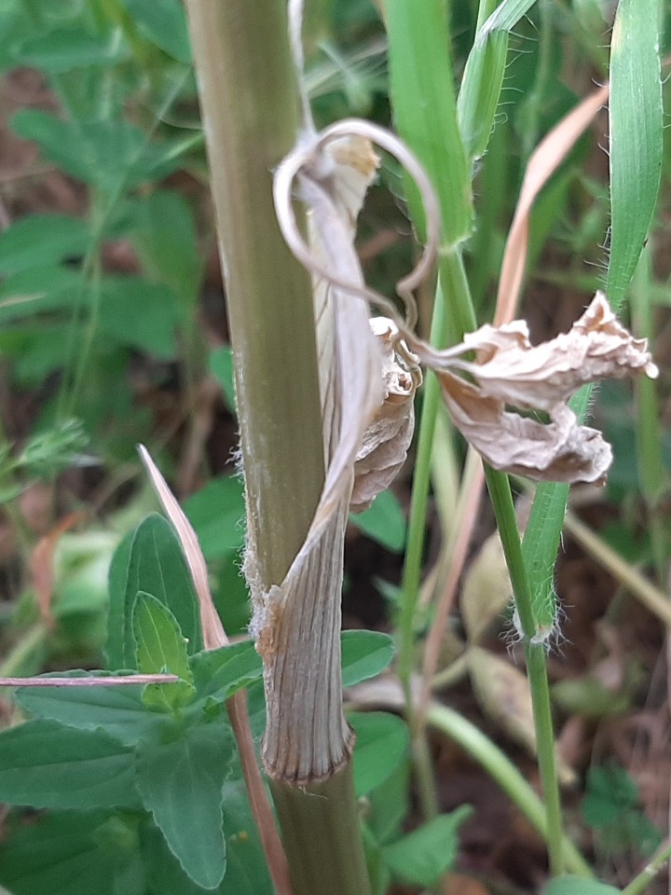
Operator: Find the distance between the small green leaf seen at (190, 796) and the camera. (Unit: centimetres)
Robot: 17.3
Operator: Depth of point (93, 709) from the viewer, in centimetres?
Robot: 18.0
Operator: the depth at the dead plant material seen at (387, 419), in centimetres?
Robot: 15.9
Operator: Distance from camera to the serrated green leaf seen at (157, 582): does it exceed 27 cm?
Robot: No.
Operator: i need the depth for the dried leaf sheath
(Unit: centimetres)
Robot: 14.9
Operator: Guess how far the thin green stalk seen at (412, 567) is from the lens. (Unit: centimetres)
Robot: 20.9
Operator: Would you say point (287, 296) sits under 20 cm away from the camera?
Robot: Yes.
